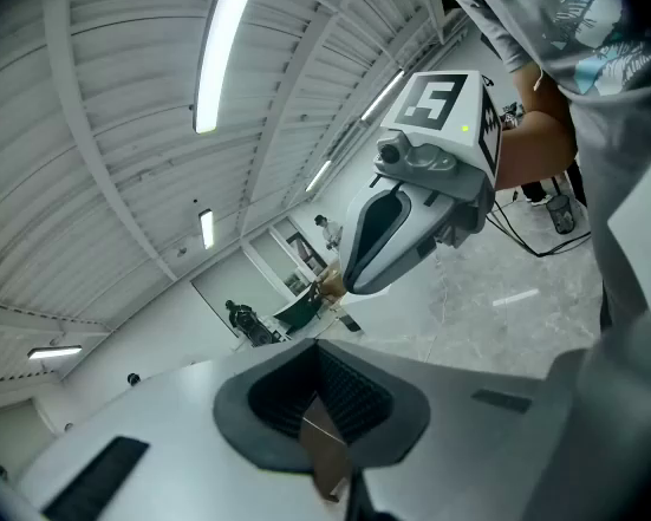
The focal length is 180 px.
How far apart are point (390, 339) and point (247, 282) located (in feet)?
11.235

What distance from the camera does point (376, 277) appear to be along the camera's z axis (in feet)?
0.476

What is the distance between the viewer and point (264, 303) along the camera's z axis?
13.307 feet

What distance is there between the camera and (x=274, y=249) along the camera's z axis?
4.683m

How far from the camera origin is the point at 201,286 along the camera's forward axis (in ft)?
11.146

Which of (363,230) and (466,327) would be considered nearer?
(363,230)

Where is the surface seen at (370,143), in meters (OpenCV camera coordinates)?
(1.150, -2.914, 3.926)

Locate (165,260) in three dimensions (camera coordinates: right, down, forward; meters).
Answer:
(-2.746, 0.014, 2.432)

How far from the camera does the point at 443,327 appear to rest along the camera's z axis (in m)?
1.328

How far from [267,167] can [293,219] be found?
225.1 cm

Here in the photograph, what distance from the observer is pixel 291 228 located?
4.977 metres

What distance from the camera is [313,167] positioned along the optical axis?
12.275 feet

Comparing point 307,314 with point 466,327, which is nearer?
point 466,327

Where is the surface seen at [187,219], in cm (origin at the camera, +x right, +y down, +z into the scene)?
(-200.3, -59.9, 214.2)

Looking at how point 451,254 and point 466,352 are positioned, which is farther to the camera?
point 451,254

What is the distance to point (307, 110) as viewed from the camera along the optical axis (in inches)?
81.21

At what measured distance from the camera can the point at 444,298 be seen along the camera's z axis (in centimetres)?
158.5

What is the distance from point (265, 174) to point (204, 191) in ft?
3.800

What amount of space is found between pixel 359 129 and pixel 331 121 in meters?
1.021

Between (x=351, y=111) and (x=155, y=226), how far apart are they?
11.680ft

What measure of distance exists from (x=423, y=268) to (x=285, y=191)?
12.004ft

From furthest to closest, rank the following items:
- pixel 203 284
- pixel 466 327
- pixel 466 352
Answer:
pixel 203 284 > pixel 466 327 > pixel 466 352

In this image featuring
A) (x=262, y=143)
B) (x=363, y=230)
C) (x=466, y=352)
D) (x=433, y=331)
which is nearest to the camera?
(x=363, y=230)
